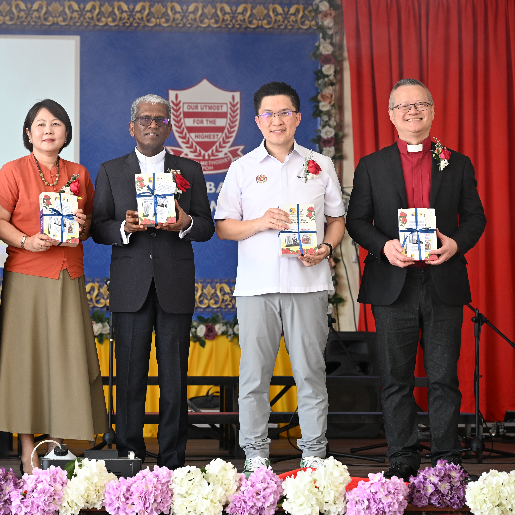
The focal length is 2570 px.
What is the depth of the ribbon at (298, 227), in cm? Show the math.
Endpoints: (297, 203), (297, 256)
Physical size ≈ 21.4 cm
Size in pixels = 256 - 203 = 53 px
Distance = focal length · physical size / size in pixels = 2570 · 21.4 / 53 = 1037.7 cm
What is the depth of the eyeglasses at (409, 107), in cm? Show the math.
Endpoints: (391, 109), (432, 105)
Physical size ≈ 17.1 cm
Size in pixels = √((432 - 391)² + (109 - 105)²) = 41 px
Distance = focal length · physical size / size in pixels = 2570 · 17.1 / 41 = 1071.9 cm
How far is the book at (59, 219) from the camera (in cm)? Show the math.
Endpoints: (59, 192), (59, 245)
Physical size ≈ 21.7 cm
Size in pixels = 245 - 192 = 53 px
Distance = focal length · physical size / size in pixels = 2570 · 21.7 / 53 = 1052.2 cm
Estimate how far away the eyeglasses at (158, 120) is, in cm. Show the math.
Endpoints: (135, 120), (170, 121)
Physical size ≈ 14.4 cm
Size in pixels = √((170 - 135)² + (121 - 120)²) = 35 px
Distance = focal length · physical size / size in pixels = 2570 · 14.4 / 35 = 1057.4 cm
